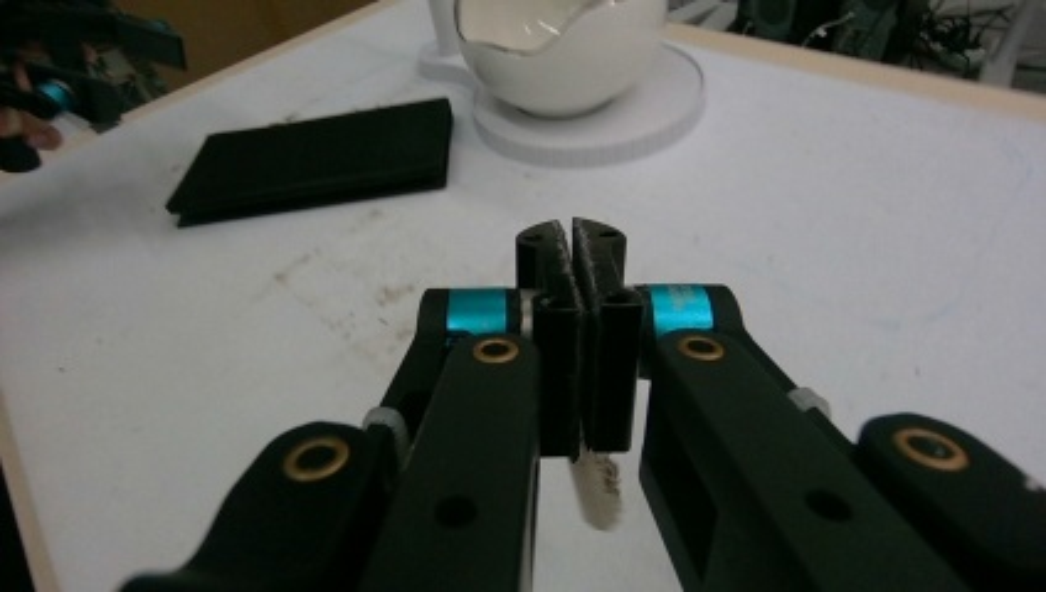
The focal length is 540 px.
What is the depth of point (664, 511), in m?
0.078
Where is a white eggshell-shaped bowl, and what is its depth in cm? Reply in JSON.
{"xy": [561, 57], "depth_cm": 30.3}
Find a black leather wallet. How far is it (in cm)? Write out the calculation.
Position in the image: (314, 156)
Endpoints: (182, 182), (450, 141)
Apparent span = √((450 - 182)² + (182 - 141)²) = 271 px
Actual span ≈ 18.7 cm
Depth = focal length · actual span / apparent span = 540 · 18.7 / 271 = 37.3 cm
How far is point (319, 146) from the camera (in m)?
0.372
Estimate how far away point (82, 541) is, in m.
0.214
